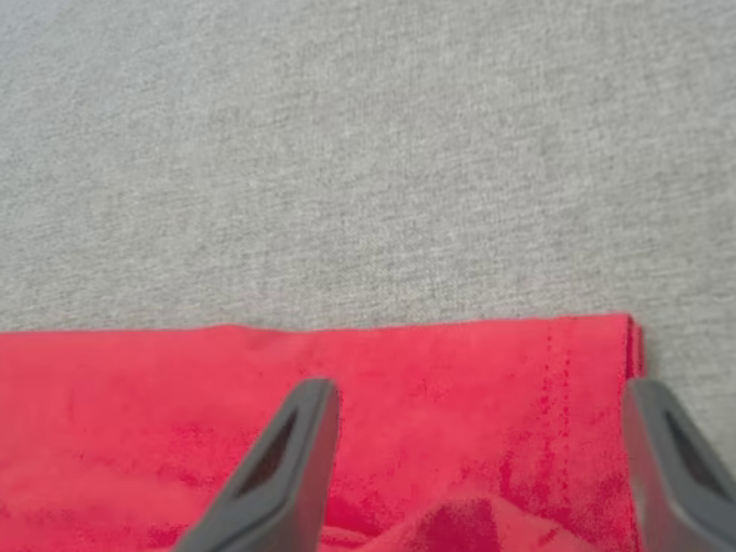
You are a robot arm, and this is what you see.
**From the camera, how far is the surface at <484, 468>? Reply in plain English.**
It's about 141 millimeters away.

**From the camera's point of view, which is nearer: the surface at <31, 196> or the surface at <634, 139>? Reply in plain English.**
The closer one is the surface at <634, 139>.

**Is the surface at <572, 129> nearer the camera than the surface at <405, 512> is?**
no

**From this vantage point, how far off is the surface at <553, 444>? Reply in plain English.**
It's about 137 millimeters away.

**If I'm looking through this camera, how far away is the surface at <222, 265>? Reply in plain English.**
209 millimeters, roughly.

